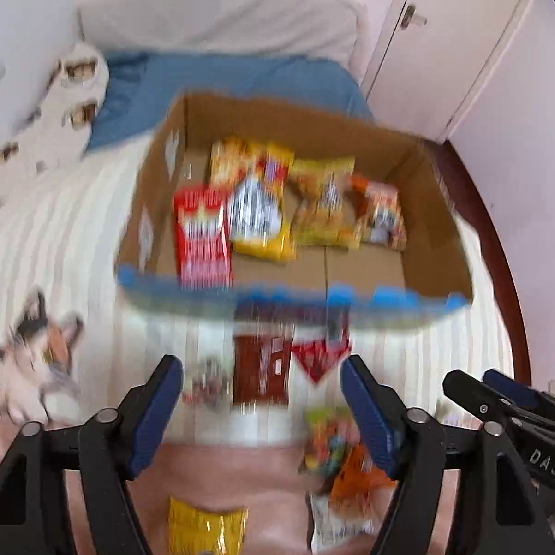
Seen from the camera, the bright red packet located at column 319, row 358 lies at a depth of 11.8 inches.
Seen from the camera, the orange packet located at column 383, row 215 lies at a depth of 12.9 inches.
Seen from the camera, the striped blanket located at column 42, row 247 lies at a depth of 11.2 inches.
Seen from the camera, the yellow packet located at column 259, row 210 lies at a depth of 12.1 inches.
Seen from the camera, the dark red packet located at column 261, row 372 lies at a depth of 11.3 inches.
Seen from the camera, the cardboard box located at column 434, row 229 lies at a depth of 11.9 inches.
